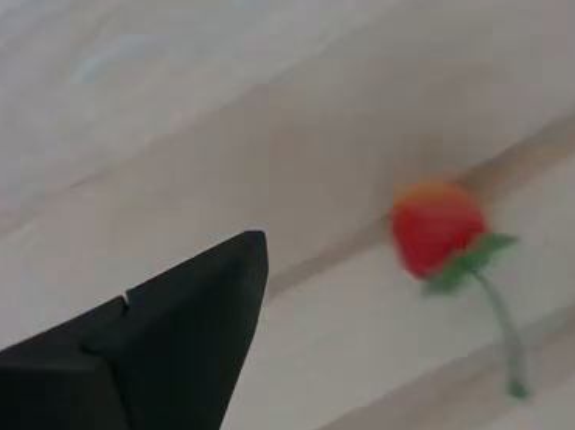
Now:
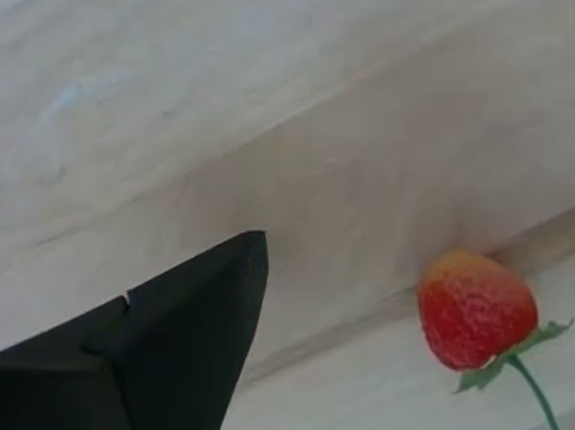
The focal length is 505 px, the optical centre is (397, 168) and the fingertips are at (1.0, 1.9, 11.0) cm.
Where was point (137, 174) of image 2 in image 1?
[156, 123]
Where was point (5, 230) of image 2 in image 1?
[43, 177]
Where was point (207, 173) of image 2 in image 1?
[215, 120]
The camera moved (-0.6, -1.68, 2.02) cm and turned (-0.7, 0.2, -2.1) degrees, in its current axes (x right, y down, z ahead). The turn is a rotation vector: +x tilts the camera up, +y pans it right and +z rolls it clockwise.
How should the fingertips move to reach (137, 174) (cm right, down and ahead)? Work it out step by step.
Match in image 1: (156, 123)
Lens distortion: small
Corrected for the turn = (156, 123) rotated by (0.7, -0.2, 2.1) degrees = (155, 108)
Shift in y = 108 - 174 = -66 px
Pixels from centre = 108 - 168 = -60 px
Depth = (focal length × move down - pixels from centre × move ahead) / shift = (505 × (-1.68) - (-60) × 2.02) / (-66) = (-848.4 - (-121.2)) / (-66) = -727.2 / (-66) = 11.0 cm
Right of the camera = (x - centre x) × depth / focal length = (137 - 397) × 11.0 / 505 = -5.7 cm
Down from the camera = (y - centre y) × depth / focal length = (174 - 168) × 11.0 / 505 = 0.1 cm
From the fingertips = (right, down, depth) - fingertips = (-5.7, 0.1, 11.0) - (1.0, 1.9, 11.0) = (-6.7, -1.8, 0.0) cm
If I closed now, would that point be between the fingertips? no
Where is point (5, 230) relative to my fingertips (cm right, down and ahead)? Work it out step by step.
Match in image 1: (43, 177)
Lens distortion: small
Corrected for the turn = (43, 177) rotated by (0.7, -0.2, 2.1) degrees = (40, 158)
Shift in y = 158 - 230 = -72 px
Pixels from centre = 158 - 168 = -10 px
Depth = (focal length × move down - pixels from centre × move ahead) / shift = (505 × (-1.68) - (-10) × 2.02) / (-72) = (-848.4 - (-20.2)) / (-72) = -828.2 / (-72) = 11.5 cm
Right of the camera ≈ -9.1 cm
Down from the camera ≈ 1.4 cm
From the fingertips = (right, down, depth) - fingertips = (-9.1, 1.4, 11.5) - (1.0, 1.9, 11.0) = (-10.1, -0.5, 0.5) cm
If I closed now, would that point be between the fingertips? no
